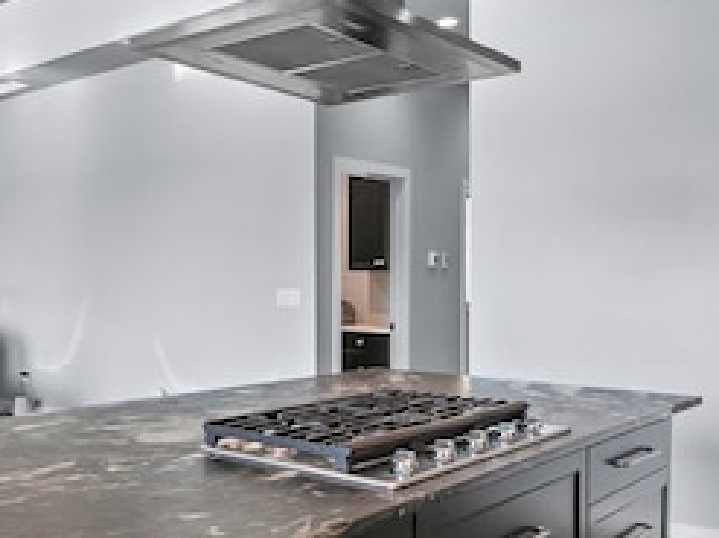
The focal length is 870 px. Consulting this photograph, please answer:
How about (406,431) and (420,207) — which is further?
(420,207)

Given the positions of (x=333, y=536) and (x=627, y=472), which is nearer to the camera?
(x=333, y=536)

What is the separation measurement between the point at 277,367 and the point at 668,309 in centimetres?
222

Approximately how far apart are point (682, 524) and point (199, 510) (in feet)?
11.7

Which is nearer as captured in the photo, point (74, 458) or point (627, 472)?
point (74, 458)

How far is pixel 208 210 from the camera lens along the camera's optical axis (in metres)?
5.83

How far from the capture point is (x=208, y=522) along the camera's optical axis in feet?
4.10

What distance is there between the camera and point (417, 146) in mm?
6573

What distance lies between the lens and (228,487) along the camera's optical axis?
1.46 m

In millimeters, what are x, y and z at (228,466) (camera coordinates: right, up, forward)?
(-252, -376, 1619)

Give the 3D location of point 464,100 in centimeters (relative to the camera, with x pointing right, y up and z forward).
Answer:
(76, 133, 734)

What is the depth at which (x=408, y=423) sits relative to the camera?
1.88 m

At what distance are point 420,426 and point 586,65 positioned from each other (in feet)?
10.7

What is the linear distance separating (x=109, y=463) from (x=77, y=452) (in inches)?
4.9

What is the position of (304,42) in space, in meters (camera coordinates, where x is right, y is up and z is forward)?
(-0.16, 0.58, 2.27)

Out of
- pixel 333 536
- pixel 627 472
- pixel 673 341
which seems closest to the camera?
pixel 333 536

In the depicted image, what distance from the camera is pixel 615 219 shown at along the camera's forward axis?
15.0ft

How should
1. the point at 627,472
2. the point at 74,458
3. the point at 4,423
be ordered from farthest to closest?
the point at 627,472
the point at 4,423
the point at 74,458

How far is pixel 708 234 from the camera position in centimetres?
434

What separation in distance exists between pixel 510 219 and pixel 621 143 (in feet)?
2.10

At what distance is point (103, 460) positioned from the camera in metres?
1.62

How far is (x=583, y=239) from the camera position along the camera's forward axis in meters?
4.65

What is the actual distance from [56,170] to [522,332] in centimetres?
402
